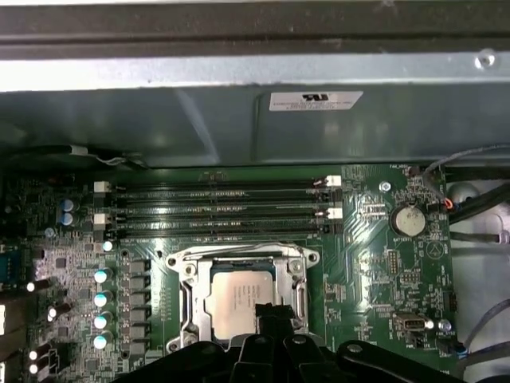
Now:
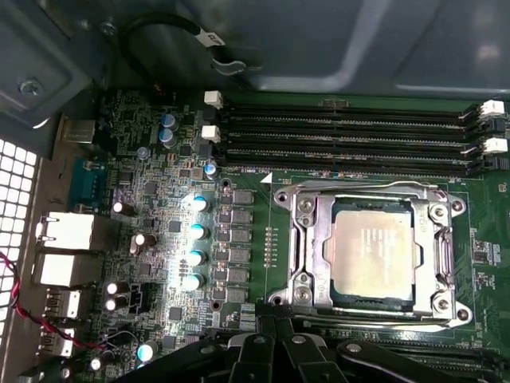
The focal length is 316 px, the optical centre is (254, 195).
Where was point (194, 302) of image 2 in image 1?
[106, 354]
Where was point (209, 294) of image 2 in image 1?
[119, 346]
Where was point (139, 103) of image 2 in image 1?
[42, 186]
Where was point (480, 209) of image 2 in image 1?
[331, 258]
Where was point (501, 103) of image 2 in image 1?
[339, 176]
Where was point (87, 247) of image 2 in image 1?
[3, 333]
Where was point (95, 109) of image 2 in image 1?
[2, 199]
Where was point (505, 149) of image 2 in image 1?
[341, 216]
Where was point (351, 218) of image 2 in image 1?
[225, 277]
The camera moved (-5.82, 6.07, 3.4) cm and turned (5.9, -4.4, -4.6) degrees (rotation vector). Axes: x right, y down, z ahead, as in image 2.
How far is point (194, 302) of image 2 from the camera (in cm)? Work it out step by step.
Match in image 1: (106, 354)
Lens distortion: small
With the camera's turn undone = (106, 354) rotated by (-5.9, 4.4, 4.6) degrees = (114, 379)
Parallax in x = 114 - 194 = -80 px
Pixels from centre = 114 - 254 = -140 px
Depth = (focal length · move right - pixels from centre · move ahead) / parallax = (316 · (-5.82) - (-140) · 3.4) / (-80) = (-1839.12 - (-476)) / (-80) = -1363.12 / (-80) = 17.0 cm
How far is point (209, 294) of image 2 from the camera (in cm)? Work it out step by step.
Match in image 1: (119, 346)
Lens distortion: small
With the camera's turn undone = (119, 346) rotated by (-5.9, 4.4, 4.6) degrees = (127, 372)
Parallax in x = 127 - 209 = -82 px
Pixels from centre = 127 - 254 = -127 px
Depth = (focal length · move right - pixels from centre · move ahead) / parallax = (316 · (-5.82) - (-127) · 3.4) / (-82) = (-1839.12 - (-431.8)) / (-82) = -1407.32 / (-82) = 17.2 cm
